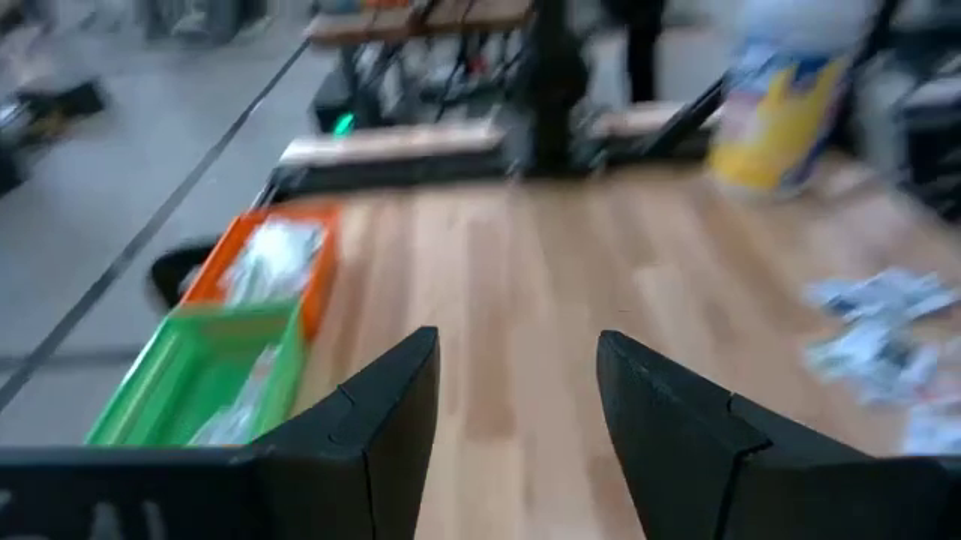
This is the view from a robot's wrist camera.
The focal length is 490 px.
Question: Would the gripper's fingertips need to travel 24 cm or less in a straight line to reach the green basket at column 188, row 374? Return a boolean.
Answer: False

Question: Lateral alignment with the orange basket at column 322, row 212: which direction should the gripper move?
Answer: Left.

Question: Which vertical direction in the frame gets the green basket at column 188, row 374 over to the orange basket at column 322, row 212?
Answer: Up.

